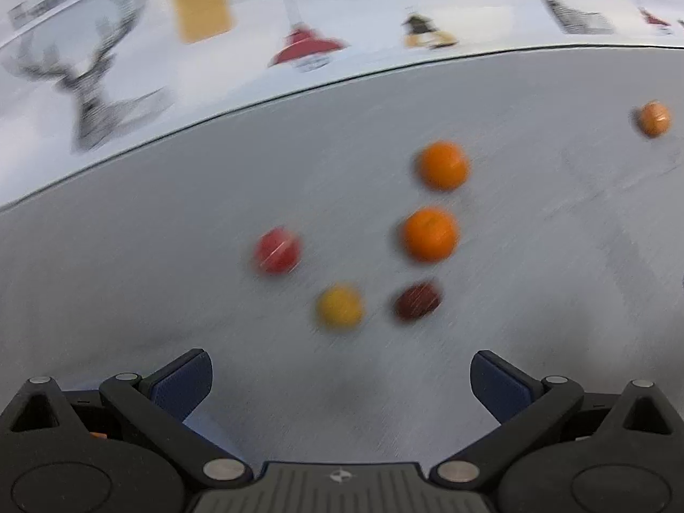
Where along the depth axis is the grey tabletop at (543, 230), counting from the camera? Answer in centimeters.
roughly 28 cm
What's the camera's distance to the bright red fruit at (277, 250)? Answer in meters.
roughly 0.26 m
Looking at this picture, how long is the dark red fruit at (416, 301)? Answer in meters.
roughly 0.03 m
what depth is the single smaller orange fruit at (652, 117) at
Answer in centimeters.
roughly 31 cm
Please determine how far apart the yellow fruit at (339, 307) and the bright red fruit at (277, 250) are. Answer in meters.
roughly 0.06 m
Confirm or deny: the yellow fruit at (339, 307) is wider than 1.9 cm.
yes
